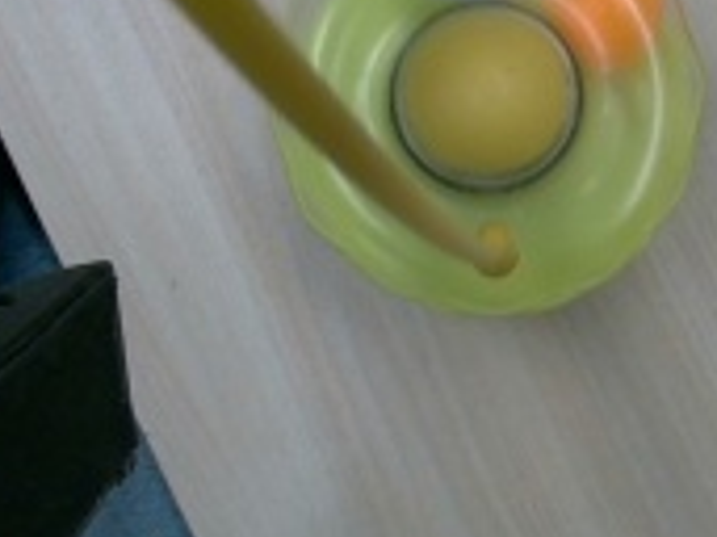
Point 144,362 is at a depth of 244 millimeters.
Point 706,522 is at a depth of 221 millimeters.
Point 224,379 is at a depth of 240 millimeters.
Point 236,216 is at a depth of 238 millimeters.
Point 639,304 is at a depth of 222 millimeters.
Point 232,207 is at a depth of 238 millimeters.
